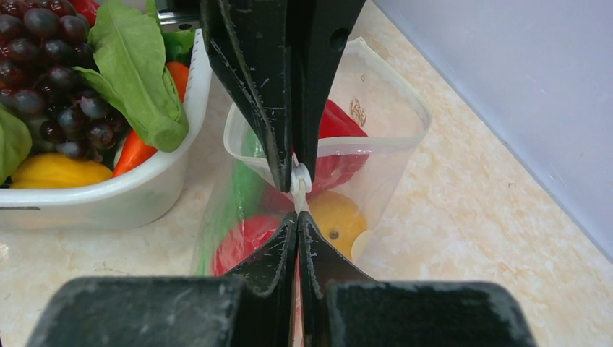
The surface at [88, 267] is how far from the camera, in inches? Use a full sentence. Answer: From the viewpoint of this photo, the surface at [88, 267] is 12.6 inches away.
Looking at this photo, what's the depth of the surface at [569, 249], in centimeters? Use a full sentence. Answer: The distance between the lens and the surface at [569, 249] is 47.2 centimeters.
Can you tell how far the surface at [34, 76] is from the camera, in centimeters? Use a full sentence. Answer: In camera coordinates, the surface at [34, 76] has a depth of 25.5 centimeters.
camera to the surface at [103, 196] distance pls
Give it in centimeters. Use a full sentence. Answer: The surface at [103, 196] has a depth from the camera of 21.7 centimeters.
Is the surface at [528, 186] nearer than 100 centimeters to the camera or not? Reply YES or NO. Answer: YES.
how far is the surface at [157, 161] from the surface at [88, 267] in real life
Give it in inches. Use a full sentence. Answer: As the crow flies, the surface at [88, 267] to the surface at [157, 161] is 7.0 inches.
